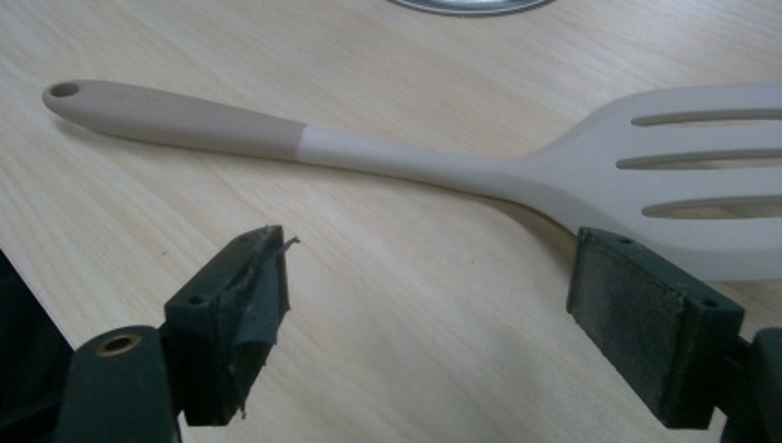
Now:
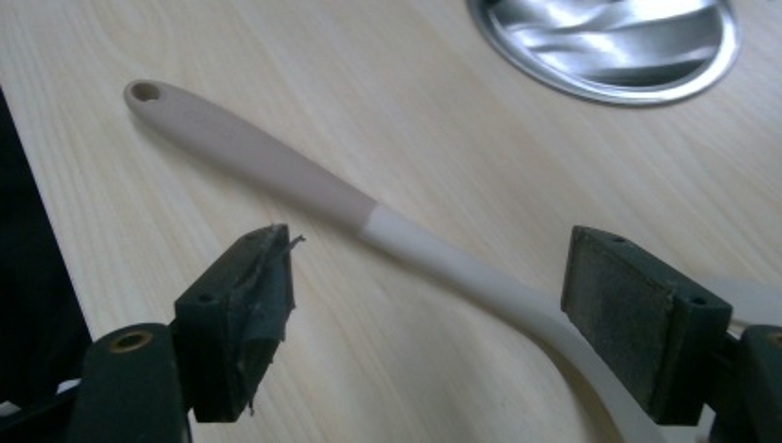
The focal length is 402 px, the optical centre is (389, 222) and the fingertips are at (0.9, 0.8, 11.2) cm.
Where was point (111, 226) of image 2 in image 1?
[54, 218]
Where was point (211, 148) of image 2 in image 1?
[138, 120]
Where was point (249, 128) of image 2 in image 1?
[171, 96]
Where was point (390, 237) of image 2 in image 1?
[325, 148]
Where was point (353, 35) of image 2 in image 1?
[255, 17]
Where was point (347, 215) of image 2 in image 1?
[279, 139]
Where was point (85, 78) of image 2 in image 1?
[3, 104]
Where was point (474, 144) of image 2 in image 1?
[386, 70]
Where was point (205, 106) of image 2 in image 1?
[125, 88]
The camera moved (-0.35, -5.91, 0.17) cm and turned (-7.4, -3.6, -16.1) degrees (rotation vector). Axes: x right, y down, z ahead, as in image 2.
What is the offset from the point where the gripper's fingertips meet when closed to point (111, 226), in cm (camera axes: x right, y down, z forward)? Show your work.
Match in image 1: (54, 218)
Lens distortion: small
With the camera's turn undone = (54, 218) rotated by (7.4, 3.6, 16.1) degrees = (108, 80)
Parallax in y = 80 - 226 = -146 px
Pixels from centre = 80 - 222 = -142 px
Depth = (focal length * move down - pixels from centre * move ahead) / parallax = (402 * (-5.91) - (-142) * 0.17) / (-146) = (-2375.82 - (-24.14)) / (-146) = -2351.68 / (-146) = 16.1 cm
Right of the camera = (x - centre x) * depth / focal length = (111 - 389) * 16.1 / 402 = -11.1 cm
Down from the camera = (y - centre y) * depth / focal length = (226 - 222) * 16.1 / 402 = 0.2 cm
Offset = (right, down, depth) - fingertips = (-11.1, 0.2, 16.1) - (0.9, 0.8, 11.2) = (-12.0, -0.6, 4.9) cm
If I closed now, would that point be between the fingertips? no
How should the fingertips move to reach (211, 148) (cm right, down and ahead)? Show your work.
Match in image 1: (138, 120)
Lens distortion: small
With the camera's turn undone = (138, 120) rotated by (7.4, 3.6, 16.1) degrees = (205, 3)
Parallax in y = 3 - 148 = -145 px
Pixels from centre = 3 - 222 = -219 px
Depth = (focal length * move down - pixels from centre * move ahead) / parallax = (402 * (-5.91) - (-219) * 0.17) / (-145) = (-2375.82 - (-37.23)) / (-145) = -2338.59 / (-145) = 16.1 cm
Right of the camera = (x - centre x) * depth / focal length = (211 - 389) * 16.1 / 402 = -7.1 cm
Down from the camera = (y - centre y) * depth / focal length = (148 - 222) * 16.1 / 402 = -3.0 cm
Offset = (right, down, depth) - fingertips = (-7.1, -3.0, 16.1) - (0.9, 0.8, 11.2) = (-8.0, -3.8, 4.9) cm
If I closed now, would that point be between the fingertips? no
